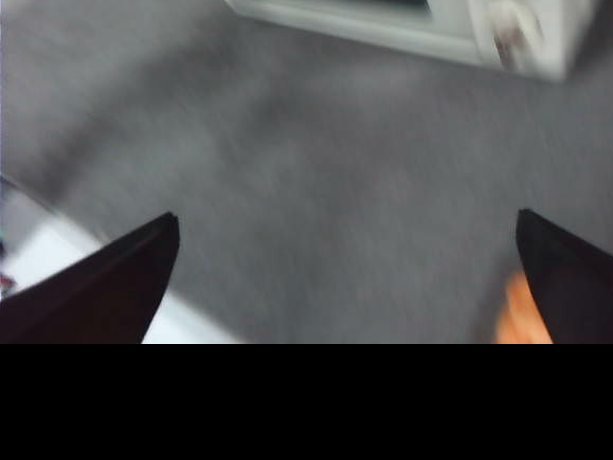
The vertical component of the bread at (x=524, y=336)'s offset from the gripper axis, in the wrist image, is 16.3cm down.
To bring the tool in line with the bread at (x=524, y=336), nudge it right.
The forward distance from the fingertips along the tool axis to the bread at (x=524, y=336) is 12.0cm.
